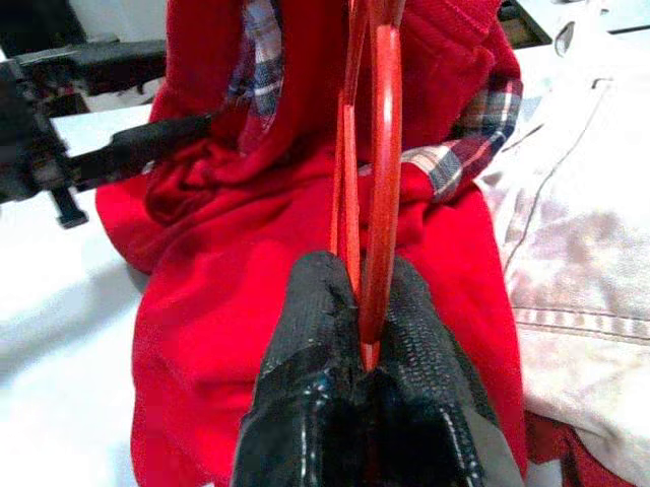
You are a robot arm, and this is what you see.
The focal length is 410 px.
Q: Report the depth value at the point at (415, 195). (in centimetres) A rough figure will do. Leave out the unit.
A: 18
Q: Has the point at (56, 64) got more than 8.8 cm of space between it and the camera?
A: yep
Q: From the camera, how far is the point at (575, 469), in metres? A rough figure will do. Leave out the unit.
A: 0.14
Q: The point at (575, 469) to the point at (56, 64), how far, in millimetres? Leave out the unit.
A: 279
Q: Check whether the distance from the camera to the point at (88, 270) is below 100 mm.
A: nope
